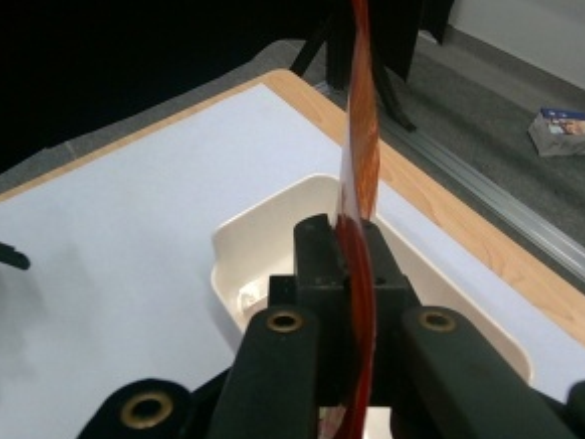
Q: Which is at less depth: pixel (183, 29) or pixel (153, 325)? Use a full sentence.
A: Between pixel (183, 29) and pixel (153, 325), the lens is nearest to pixel (153, 325).
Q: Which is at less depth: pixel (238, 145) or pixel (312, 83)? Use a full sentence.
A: Between pixel (238, 145) and pixel (312, 83), the lens is nearest to pixel (238, 145).
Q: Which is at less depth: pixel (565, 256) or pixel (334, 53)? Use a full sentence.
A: Between pixel (565, 256) and pixel (334, 53), the lens is nearest to pixel (565, 256).
